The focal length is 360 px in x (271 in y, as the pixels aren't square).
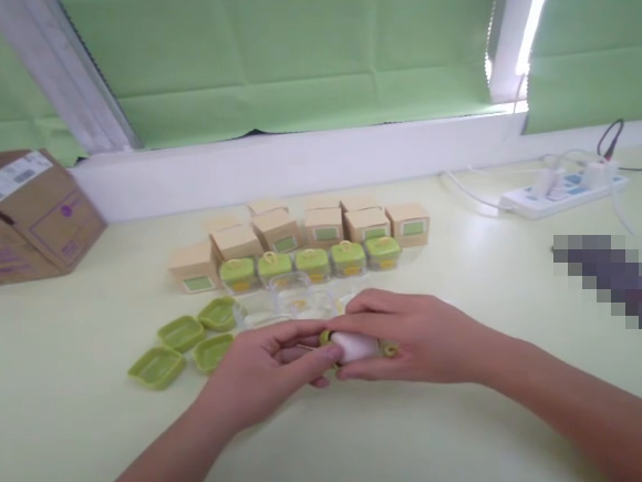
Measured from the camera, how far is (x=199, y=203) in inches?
33.50

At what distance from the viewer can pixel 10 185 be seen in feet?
1.669

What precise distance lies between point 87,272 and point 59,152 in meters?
0.350

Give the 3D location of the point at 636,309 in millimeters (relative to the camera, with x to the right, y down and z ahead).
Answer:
(335, 95, 381)

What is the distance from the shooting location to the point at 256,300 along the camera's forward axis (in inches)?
17.94

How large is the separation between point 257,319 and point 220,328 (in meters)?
0.044

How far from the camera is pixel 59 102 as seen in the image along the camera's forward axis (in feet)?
1.901

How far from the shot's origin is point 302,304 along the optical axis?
1.417 ft

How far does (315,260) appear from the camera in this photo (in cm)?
46.4

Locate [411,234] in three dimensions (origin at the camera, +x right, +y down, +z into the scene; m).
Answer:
(0.126, -0.012, 0.498)

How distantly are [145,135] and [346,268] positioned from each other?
1.800 feet

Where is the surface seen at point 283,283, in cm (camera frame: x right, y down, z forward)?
(-4.7, 7.2, 47.5)

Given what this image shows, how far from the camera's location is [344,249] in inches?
18.52

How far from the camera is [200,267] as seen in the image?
1.530 ft

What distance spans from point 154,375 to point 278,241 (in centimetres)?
25.2

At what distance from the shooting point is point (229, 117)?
69.6cm

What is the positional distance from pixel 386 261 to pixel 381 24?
56.9cm

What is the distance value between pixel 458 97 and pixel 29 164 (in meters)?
0.768
